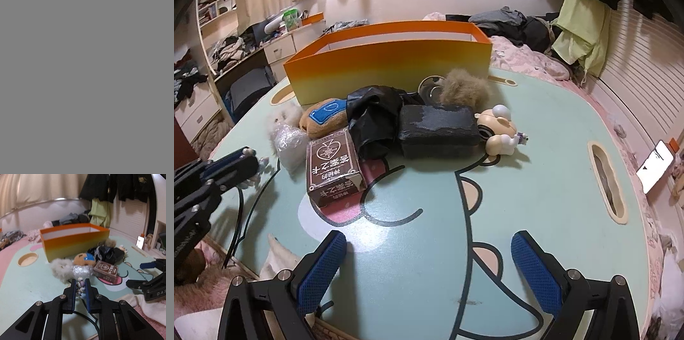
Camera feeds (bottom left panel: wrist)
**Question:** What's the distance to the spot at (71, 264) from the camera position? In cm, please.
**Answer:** Its depth is about 16 centimetres.

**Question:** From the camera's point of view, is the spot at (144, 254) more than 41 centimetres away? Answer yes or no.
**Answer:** No

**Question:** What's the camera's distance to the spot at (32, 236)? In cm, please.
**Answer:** Its depth is about 86 centimetres.

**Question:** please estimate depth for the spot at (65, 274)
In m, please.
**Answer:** It's 0.14 metres away.

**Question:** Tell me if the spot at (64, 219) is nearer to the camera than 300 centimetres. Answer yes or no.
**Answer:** Yes

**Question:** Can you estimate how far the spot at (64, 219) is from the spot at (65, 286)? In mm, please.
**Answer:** 1150 millimetres

